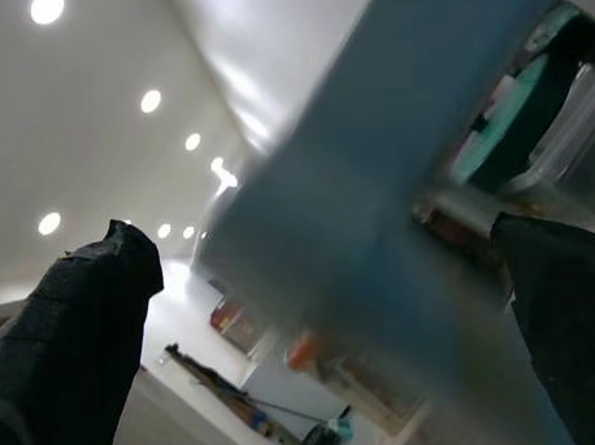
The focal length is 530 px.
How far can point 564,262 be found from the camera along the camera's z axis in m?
0.08

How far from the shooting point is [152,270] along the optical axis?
0.325 ft

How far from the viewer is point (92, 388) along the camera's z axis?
0.07 meters

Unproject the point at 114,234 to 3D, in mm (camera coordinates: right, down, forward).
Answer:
(-33, 2, 95)

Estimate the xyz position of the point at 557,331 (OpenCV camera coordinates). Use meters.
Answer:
(0.040, 0.017, 0.083)

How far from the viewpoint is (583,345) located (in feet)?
0.25

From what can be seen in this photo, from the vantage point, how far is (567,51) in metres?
0.91

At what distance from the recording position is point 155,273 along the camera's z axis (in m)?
0.10

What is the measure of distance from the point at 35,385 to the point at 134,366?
0.03 meters

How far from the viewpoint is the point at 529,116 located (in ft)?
2.96

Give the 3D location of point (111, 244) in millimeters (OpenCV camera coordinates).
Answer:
(-31, 4, 90)

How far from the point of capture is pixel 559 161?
835 millimetres

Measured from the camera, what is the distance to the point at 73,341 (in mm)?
69
